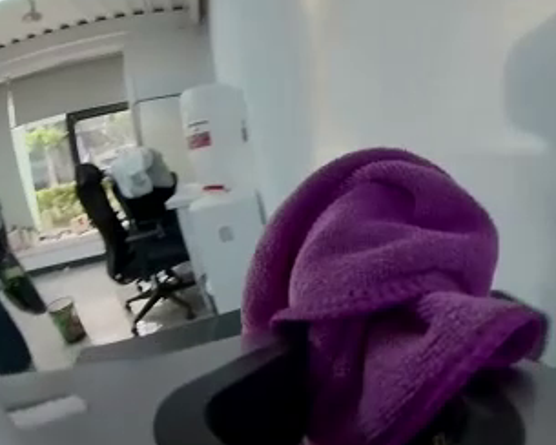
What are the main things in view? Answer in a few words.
Purple cloth, black gripper, office chair, trash bin, window, white appliance
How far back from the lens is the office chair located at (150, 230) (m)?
2.31 m
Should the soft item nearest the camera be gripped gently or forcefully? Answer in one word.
Gently
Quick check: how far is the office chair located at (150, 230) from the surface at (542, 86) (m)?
2.52 m
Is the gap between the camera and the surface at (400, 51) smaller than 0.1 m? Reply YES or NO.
NO
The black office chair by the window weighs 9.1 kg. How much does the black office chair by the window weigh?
The black office chair by the window weighs 9.1 kg.
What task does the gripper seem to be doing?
Handling a cloth
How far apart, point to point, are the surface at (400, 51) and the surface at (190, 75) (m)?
3.92 m
